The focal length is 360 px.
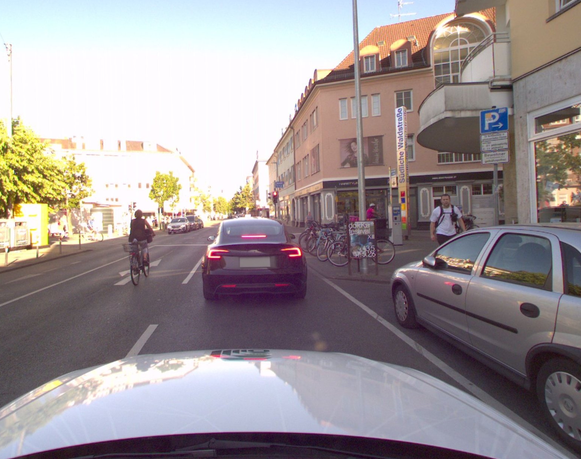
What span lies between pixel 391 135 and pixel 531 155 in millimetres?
18476

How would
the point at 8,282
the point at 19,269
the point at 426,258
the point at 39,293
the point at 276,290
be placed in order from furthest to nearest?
the point at 19,269
the point at 8,282
the point at 39,293
the point at 276,290
the point at 426,258

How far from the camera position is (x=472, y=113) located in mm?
9365

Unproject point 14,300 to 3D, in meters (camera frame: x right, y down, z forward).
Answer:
(-5.30, 1.36, 6.25)

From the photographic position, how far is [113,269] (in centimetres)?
1025

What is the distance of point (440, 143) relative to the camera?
43.8 feet

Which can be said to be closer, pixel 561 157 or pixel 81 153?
pixel 561 157

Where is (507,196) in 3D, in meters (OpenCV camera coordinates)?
(6.29, -1.02, 11.91)

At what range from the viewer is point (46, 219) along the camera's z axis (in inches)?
722

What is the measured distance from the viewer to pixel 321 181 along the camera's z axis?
93.4 feet

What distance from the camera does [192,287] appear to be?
7494 mm

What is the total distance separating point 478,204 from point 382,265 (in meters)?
18.8

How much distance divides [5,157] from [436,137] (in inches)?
755

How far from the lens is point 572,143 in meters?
9.26

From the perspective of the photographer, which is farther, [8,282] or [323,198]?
[323,198]

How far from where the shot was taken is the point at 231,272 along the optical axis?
19.1 feet

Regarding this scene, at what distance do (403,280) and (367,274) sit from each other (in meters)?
3.70

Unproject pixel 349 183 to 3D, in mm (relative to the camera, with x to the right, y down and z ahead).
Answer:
(4082, -3354, 27429)

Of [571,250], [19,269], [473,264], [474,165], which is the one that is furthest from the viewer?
[474,165]

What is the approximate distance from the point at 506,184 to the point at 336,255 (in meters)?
5.39

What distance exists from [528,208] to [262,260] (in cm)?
678

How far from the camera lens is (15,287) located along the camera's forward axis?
26.0 feet

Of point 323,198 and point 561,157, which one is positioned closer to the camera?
point 561,157
